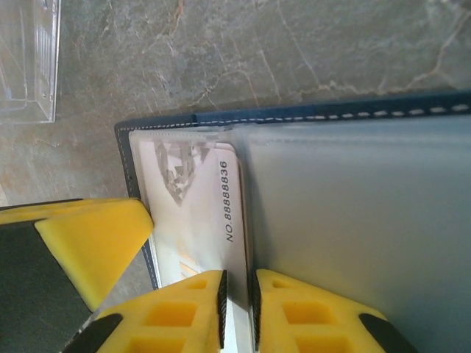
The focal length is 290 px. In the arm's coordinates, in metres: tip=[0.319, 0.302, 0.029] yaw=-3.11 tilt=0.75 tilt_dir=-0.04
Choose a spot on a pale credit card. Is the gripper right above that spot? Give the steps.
Pale credit card: at (190, 179)
Spot straight below the gripper: (239, 282)
Gap right in the picture ≈ -0.021 m
Gap up in the picture ≈ 0.031 m
Picture right, in the arm's axes = (cos(yaw), sin(yaw)) = (cos(-3.11), sin(-3.11)) = (-1.000, -0.032)
Picture up, in the arm's axes = (-sin(yaw), cos(yaw)) = (0.032, -1.000)
Move = gap right × picture right + gap up × picture up = -0.021 × (-1.000, -0.032) + 0.031 × (0.032, -1.000) = (0.022, -0.030) m
Goal = tip + move = (0.319, 0.302) + (0.022, -0.030) = (0.341, 0.272) m
Distance to move = √(0.022² + (-0.030)²) = 0.037 m
Lined up (within 0.02 m)? 0.037 ≥ 0.02, so no
